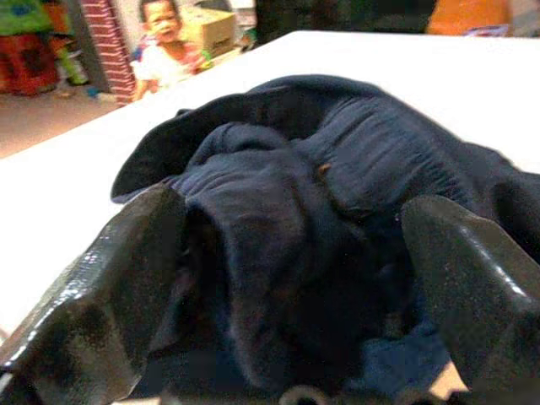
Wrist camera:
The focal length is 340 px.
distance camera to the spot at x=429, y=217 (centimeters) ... 8.6
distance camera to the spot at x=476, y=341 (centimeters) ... 6.9
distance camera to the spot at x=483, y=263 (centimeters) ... 6.7
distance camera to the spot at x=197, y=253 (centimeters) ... 9.6
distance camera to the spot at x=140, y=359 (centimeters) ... 7.1
